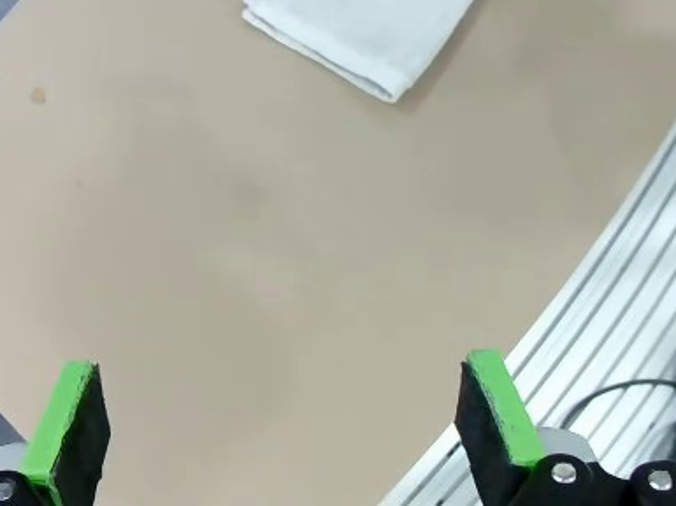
closest to cam between the surface at (186, 199) and the surface at (654, 310)?
1: the surface at (186, 199) 2: the surface at (654, 310)
Answer: 1
How much distance separates the camera from the surface at (634, 143)?
1: 36.2 centimetres 2: 129.0 centimetres 3: 55.2 centimetres 4: 84.4 centimetres
Answer: 3
What distance separates the surface at (134, 86) from the camera?
1: 56.7 centimetres 2: 40.0 centimetres
Answer: 1
What's the depth to the surface at (11, 171)?
1: 12.8 centimetres 2: 118.8 centimetres 3: 56.6 centimetres 4: 26.9 centimetres
Answer: 3
Give me the depth of the surface at (232, 415).
1: 283.7 centimetres 2: 54.6 centimetres 3: 94.6 centimetres 4: 163.8 centimetres
Answer: 2
What's the camera depth reading for the surface at (385, 269)?
1: 55.1 centimetres 2: 12.4 centimetres 3: 26.1 centimetres 4: 5.9 centimetres
Answer: 1
